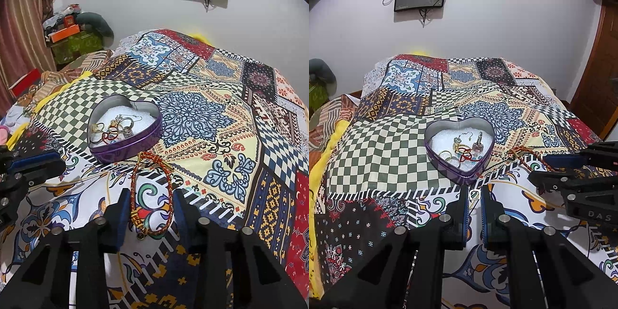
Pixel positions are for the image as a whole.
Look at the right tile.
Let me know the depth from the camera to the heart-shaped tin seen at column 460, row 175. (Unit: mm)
Close to 169 millimeters.
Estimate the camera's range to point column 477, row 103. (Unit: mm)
Roughly 300 millimeters from the viewpoint.
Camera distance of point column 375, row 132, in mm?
224 millimeters from the camera.
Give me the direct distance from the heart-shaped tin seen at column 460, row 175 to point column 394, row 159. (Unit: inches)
Just about 4.3 inches.
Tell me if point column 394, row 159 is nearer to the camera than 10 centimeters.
no
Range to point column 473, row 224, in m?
It's about 0.144 meters away.
